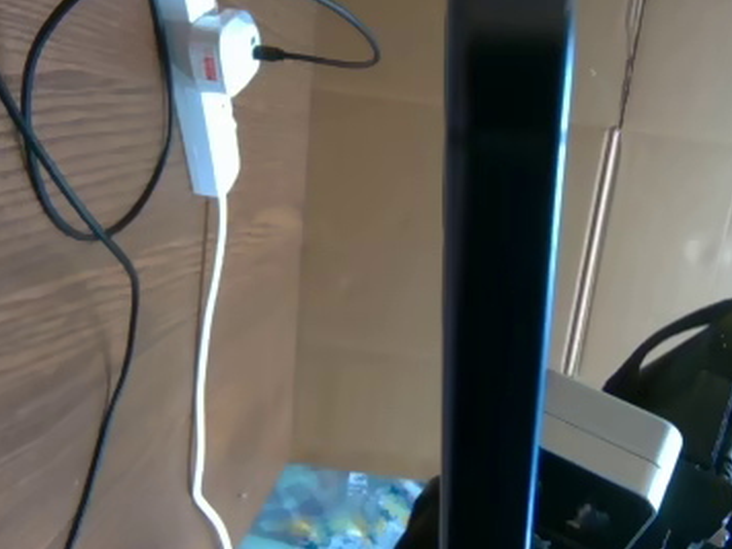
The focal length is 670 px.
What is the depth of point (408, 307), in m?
1.031
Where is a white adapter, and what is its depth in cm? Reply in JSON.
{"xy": [212, 35], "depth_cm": 47.2}
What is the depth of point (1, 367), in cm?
35.3
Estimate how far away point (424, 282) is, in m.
1.019
